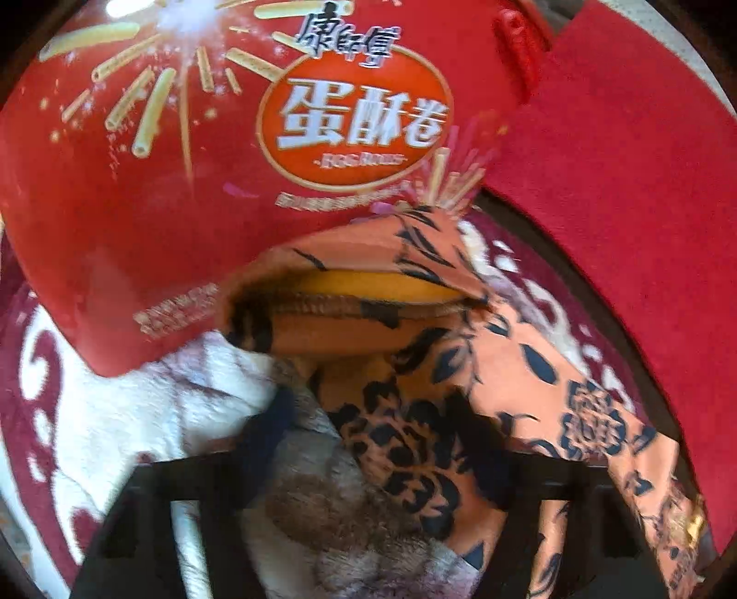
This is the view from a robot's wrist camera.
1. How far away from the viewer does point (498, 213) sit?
Close to 25.7 cm.
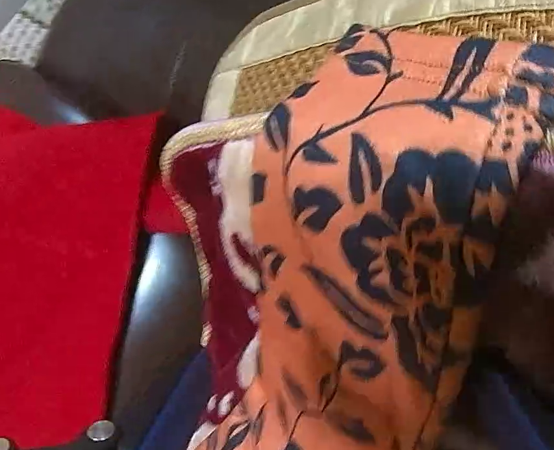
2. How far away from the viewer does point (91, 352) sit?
Close to 40.5 cm.
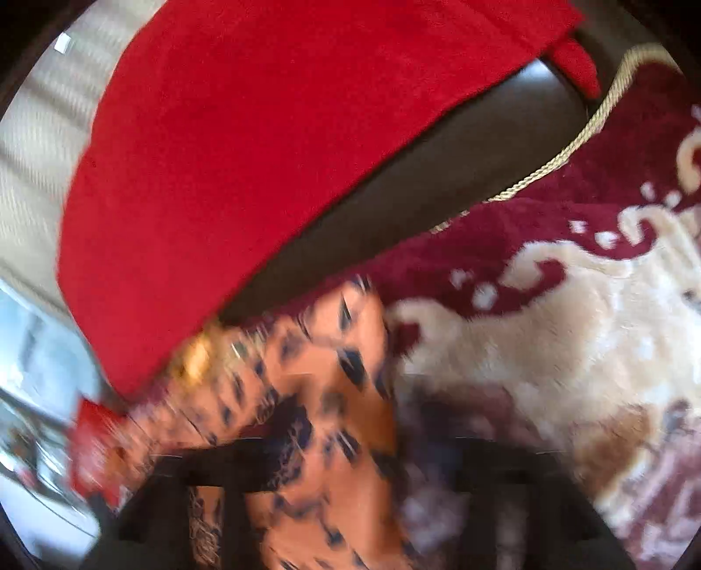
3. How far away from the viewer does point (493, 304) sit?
Close to 15.4 cm.
